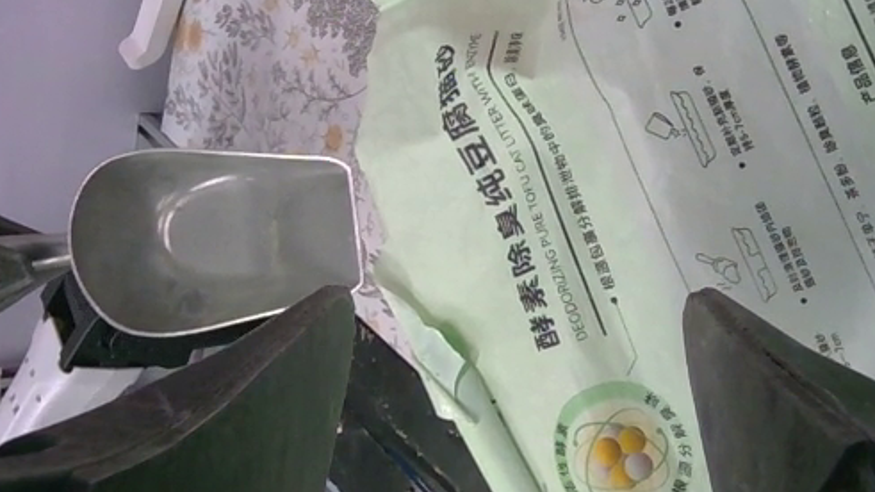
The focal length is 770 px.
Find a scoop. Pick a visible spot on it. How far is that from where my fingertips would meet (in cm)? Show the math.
Where the fingertips would meet: at (518, 300), depth: about 14.9 cm
Scoop: at (212, 232), depth: about 34.4 cm
Forward = object depth - fingertip depth = 34.4 - 14.9 = 19.5 cm
Right of the fingertips: about -13.8 cm
Down from the fingertips: about -0.6 cm
Total distance = sqrt(forward^2 + right^2 + down^2) = sqrt(19.5^2 + (-13.8)^2 + (-0.6)^2) = 23.9 cm
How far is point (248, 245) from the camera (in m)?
0.340
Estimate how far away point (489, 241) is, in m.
0.275
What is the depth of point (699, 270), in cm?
23.6
